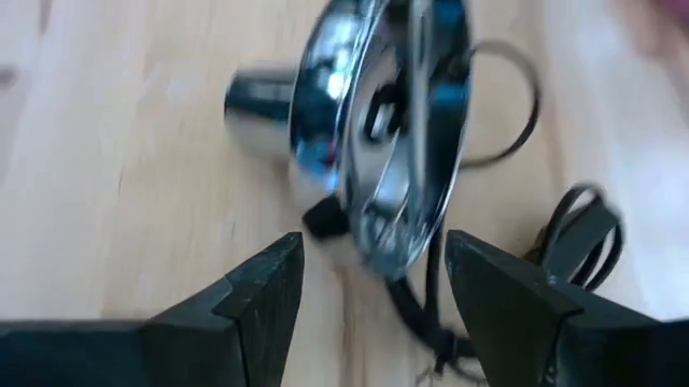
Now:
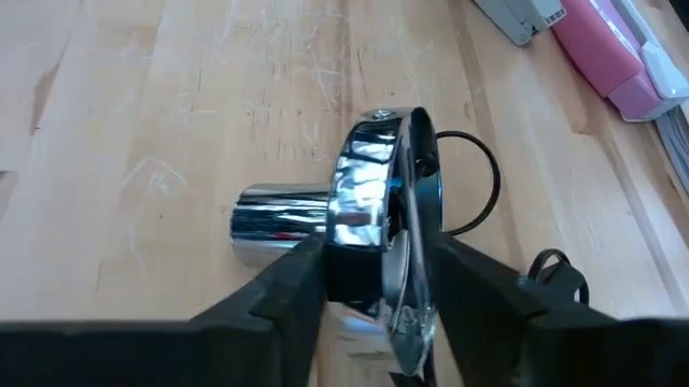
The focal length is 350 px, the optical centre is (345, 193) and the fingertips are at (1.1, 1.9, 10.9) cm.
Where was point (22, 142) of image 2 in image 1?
[31, 42]
